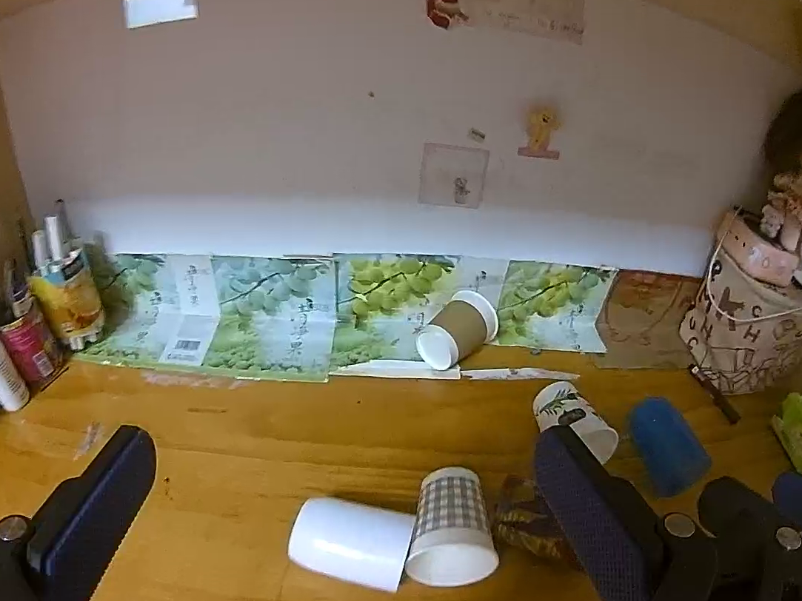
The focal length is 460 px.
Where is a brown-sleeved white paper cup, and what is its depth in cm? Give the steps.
Pixel: (464, 326)
Edge pixels: (418, 353), (491, 304)
Size in pixels = sqrt((491 - 418)^2 + (353 - 304)^2) = 88 px
True size: about 10.5 cm
Depth = focal length * true size / size in pixels = 460 * 10.5 / 88 = 54.9 cm
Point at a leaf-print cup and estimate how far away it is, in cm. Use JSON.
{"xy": [559, 403], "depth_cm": 41.0}
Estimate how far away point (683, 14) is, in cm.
32.0
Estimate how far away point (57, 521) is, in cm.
6.8
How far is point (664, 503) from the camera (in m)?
0.353
